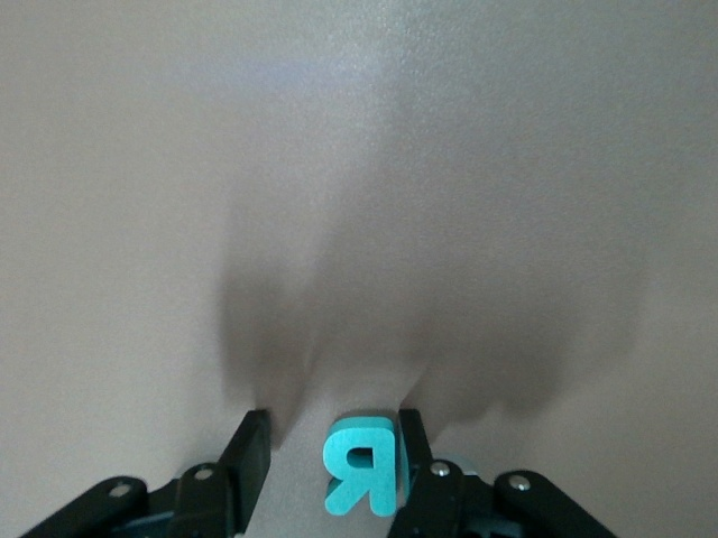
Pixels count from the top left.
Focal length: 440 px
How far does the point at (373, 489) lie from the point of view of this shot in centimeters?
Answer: The distance from the camera to the point at (373, 489) is 15.1 centimeters.
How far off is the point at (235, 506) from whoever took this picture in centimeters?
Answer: The camera depth at the point at (235, 506) is 12.0 centimeters.
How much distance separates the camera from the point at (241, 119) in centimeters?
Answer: Along the camera's viewing axis, the point at (241, 119) is 14.1 centimeters out.
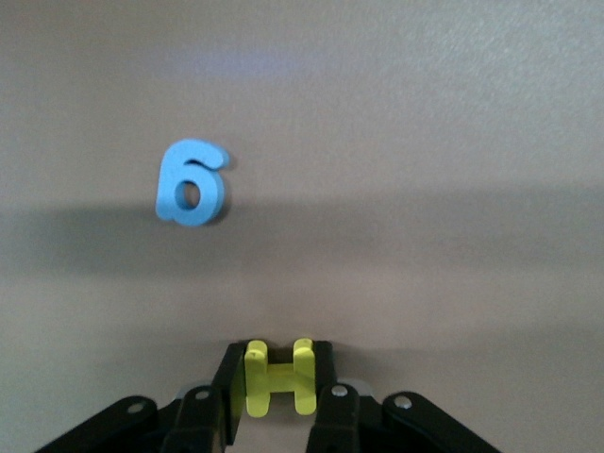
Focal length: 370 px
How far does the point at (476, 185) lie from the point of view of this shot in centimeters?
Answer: The distance from the camera to the point at (476, 185) is 13.6 centimeters.
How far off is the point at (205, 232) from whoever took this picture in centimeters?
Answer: The camera depth at the point at (205, 232) is 15.0 centimeters.
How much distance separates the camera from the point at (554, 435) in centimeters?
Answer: Along the camera's viewing axis, the point at (554, 435) is 15.4 centimeters out.
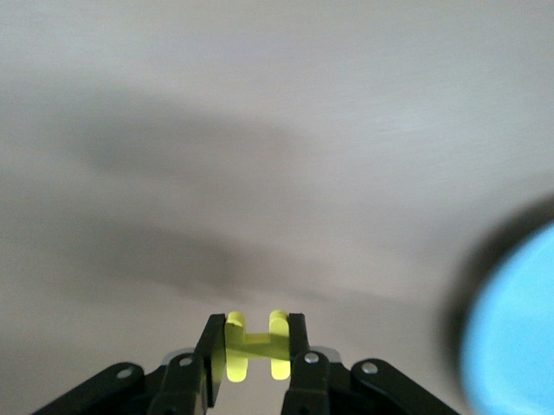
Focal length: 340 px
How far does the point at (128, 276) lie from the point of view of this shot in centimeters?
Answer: The distance from the camera to the point at (128, 276) is 22.5 centimeters.
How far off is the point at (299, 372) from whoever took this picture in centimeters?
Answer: The camera depth at the point at (299, 372) is 10.9 centimeters.
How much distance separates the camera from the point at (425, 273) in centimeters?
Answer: Along the camera's viewing axis, the point at (425, 273) is 22.2 centimeters out.
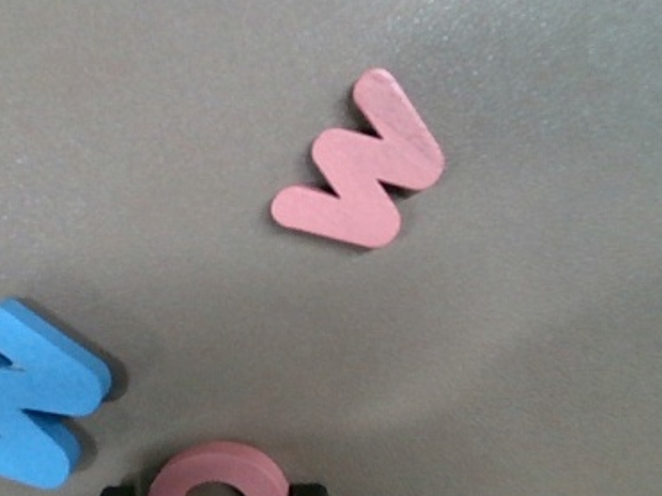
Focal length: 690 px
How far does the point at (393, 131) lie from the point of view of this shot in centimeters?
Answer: The distance from the camera to the point at (393, 131) is 13.5 centimeters.
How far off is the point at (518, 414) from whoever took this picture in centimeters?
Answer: The camera depth at the point at (518, 414) is 15.1 centimeters.
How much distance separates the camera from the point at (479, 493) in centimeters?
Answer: Along the camera's viewing axis, the point at (479, 493) is 15.4 centimeters out.
